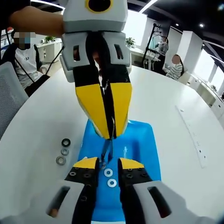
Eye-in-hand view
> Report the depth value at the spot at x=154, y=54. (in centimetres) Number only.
174.7
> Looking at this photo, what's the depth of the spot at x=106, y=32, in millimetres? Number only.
97
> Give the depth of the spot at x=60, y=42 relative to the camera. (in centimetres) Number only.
240.2
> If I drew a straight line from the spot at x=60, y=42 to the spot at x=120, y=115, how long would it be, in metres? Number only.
3.765
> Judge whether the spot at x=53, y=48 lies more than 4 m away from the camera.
no
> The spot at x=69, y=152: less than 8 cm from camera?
no
